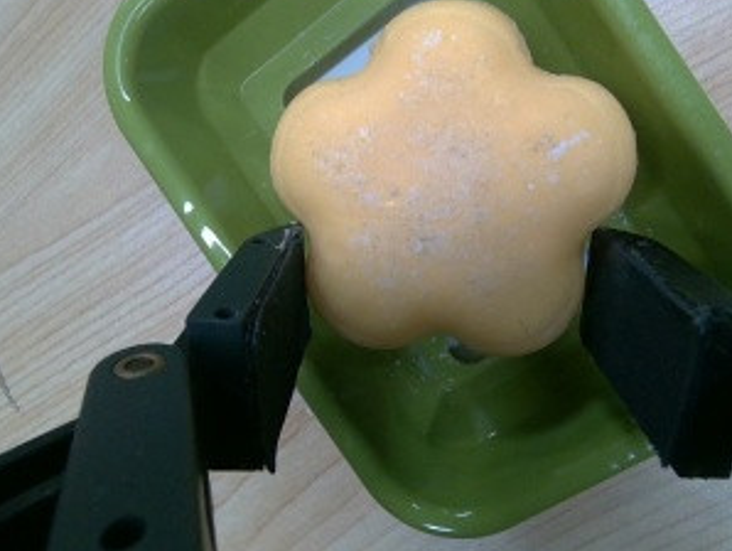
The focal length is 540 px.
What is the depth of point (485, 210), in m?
0.07
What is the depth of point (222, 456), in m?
0.07
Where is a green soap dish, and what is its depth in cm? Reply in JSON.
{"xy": [718, 210], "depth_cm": 9.6}
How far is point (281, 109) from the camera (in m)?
0.13
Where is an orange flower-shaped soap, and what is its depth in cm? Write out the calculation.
Position in the image: (450, 170)
Edge pixels: (342, 331), (538, 66)
Span in pixels = √((538 − 342)² + (331 − 66)²) = 330 px
True span ≈ 4.8 cm
Depth = focal length × true span ÷ span in pixels = 540 × 4.8 ÷ 330 = 7.9 cm
